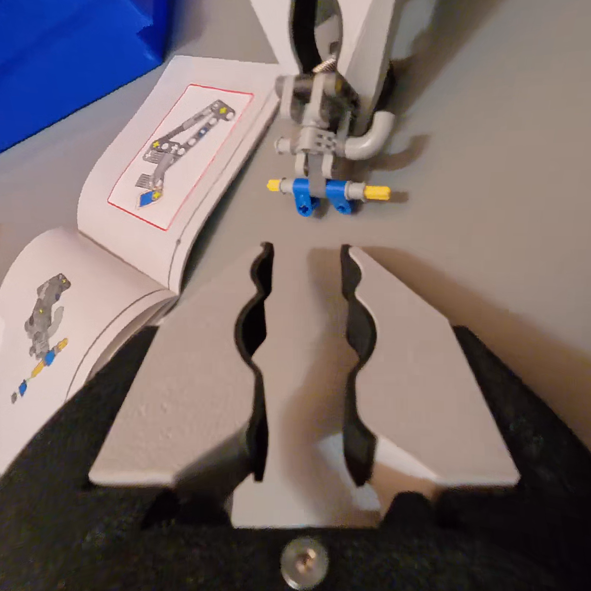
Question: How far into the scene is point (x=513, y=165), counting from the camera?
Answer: It's 14.2 centimeters away.

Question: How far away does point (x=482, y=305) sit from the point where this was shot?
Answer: Looks like 13.5 centimeters.

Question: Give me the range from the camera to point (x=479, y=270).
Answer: That's 13.8 centimeters.

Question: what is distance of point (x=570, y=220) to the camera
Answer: Roughly 12.9 centimeters from the viewpoint.

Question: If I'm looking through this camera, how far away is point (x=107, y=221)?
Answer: Roughly 23.2 centimeters from the viewpoint.

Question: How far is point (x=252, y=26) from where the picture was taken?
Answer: 23.3 centimeters or so.

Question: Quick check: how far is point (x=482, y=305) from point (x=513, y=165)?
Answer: It comes to 5.4 centimeters.

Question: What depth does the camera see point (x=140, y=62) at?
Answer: Its depth is about 26.1 centimeters.

